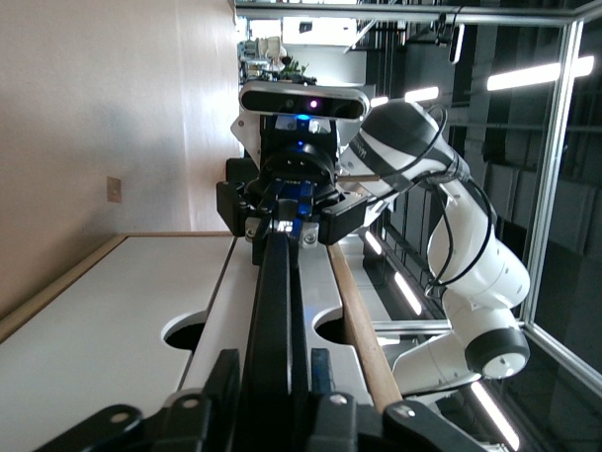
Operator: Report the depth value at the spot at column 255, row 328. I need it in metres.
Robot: The depth is 0.152 metres.
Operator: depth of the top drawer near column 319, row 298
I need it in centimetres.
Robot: Depth: 24.6 centimetres.
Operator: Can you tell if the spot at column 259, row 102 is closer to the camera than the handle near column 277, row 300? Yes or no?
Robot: No.
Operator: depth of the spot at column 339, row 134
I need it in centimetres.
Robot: Around 37.8 centimetres.
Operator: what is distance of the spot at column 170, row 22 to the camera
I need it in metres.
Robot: 0.552 metres, roughly.
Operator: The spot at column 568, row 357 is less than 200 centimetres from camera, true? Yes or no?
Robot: Yes.
